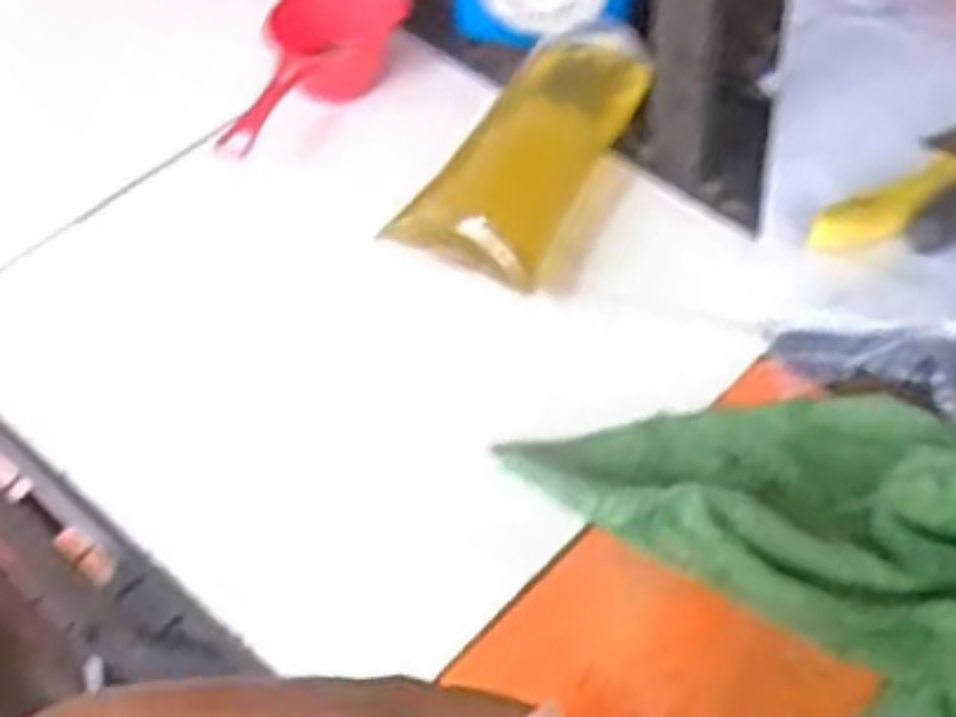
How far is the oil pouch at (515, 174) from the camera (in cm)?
87.6
